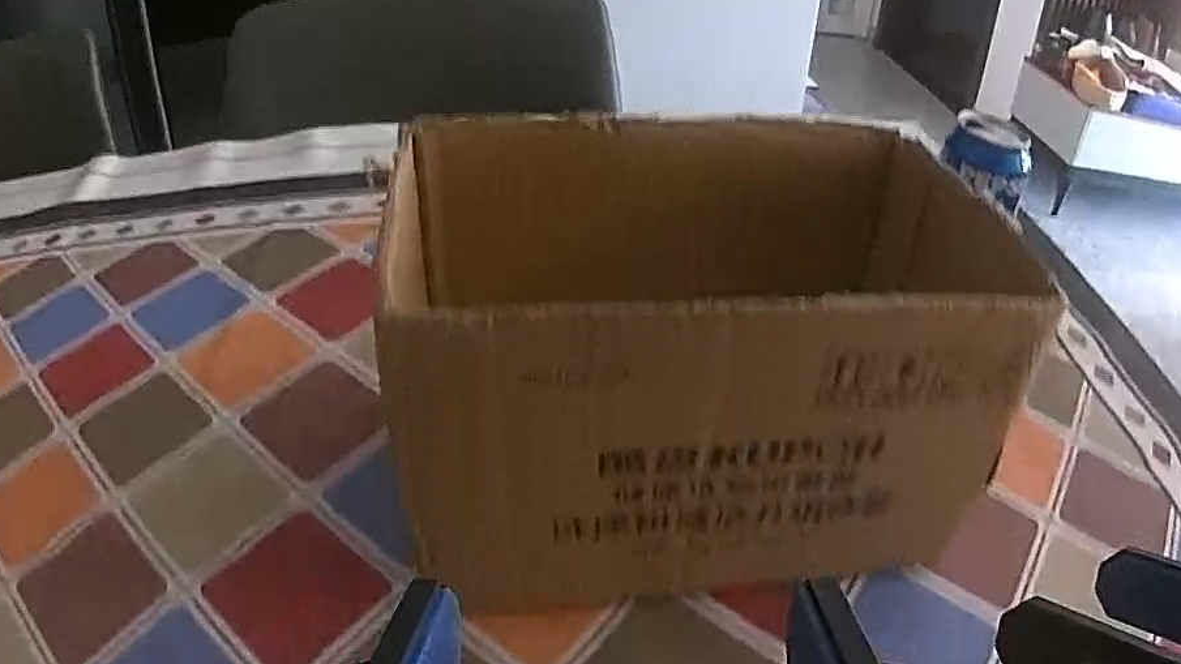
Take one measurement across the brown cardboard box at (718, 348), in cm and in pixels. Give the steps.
Physical size ≈ 19.6 cm
Edges: (718, 120), (718, 583)
Apparent size = 583 - 120 = 463 px
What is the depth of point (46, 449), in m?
0.358
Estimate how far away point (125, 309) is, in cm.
44.9
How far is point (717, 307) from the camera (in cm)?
22.2
